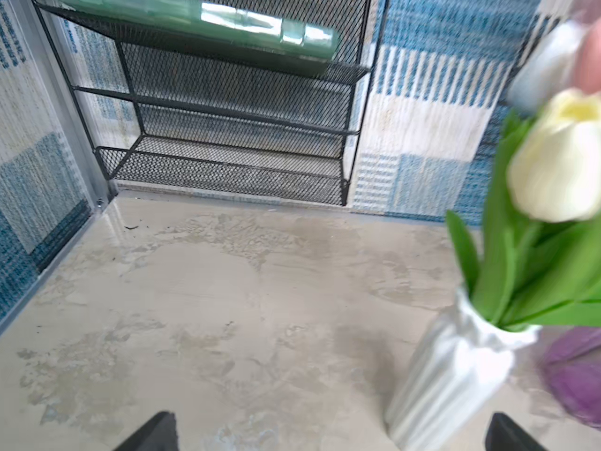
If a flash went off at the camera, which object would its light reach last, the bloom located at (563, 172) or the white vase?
The white vase

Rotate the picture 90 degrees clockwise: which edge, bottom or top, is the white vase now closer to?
Bottom

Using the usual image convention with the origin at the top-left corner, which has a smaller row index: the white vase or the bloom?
The bloom

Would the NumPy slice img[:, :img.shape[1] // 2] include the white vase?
No

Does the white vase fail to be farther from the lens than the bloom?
No

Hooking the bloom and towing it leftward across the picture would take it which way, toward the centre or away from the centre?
Toward the centre

